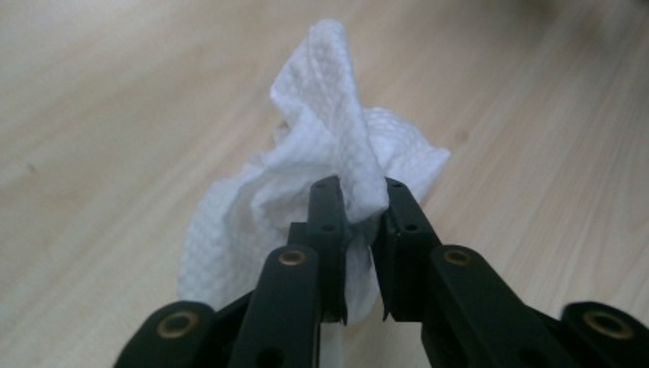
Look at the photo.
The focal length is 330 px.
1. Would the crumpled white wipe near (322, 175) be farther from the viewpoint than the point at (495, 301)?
Yes.
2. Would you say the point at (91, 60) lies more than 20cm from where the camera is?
No.
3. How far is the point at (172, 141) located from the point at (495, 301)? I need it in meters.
Approx. 0.113m.
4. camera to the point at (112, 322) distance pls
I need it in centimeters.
Approx. 10.1cm.
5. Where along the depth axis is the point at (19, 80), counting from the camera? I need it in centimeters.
Approx. 12.1cm.
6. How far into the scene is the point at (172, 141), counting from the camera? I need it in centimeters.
Approx. 12.2cm.
